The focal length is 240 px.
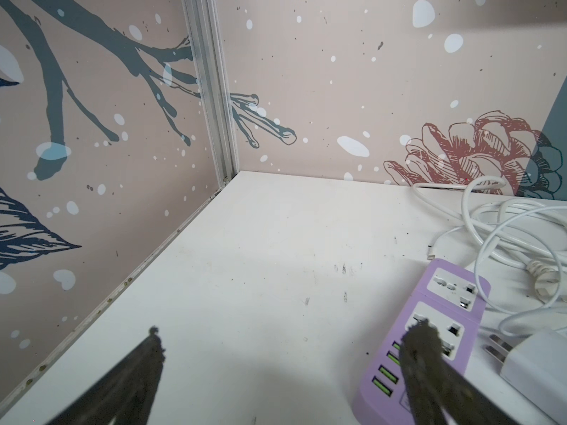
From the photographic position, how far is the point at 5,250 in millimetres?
218

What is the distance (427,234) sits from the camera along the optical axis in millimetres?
323

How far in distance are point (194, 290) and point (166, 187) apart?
20.7 cm

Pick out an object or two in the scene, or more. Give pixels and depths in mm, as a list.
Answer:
- purple power strip (459, 316): 200 mm
- white plug adapter (558, 367): 173 mm

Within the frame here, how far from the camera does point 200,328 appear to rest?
0.229m

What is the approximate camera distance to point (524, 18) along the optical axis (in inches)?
12.81

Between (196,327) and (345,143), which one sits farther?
(345,143)

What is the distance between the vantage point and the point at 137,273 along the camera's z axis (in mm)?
357

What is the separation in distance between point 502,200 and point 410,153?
0.499 feet

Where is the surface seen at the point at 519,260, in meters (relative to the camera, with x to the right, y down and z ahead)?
(0.272, 0.052, 0.282)

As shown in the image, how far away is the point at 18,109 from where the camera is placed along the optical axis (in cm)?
21.5

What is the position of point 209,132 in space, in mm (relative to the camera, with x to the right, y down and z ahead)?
(-153, -156, 490)

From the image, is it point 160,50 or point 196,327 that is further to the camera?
point 160,50

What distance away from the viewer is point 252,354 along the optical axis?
20.8 cm

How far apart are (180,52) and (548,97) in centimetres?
57.5

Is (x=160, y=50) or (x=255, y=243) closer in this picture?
(x=255, y=243)

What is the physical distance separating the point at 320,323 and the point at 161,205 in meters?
0.311

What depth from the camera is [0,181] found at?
209mm
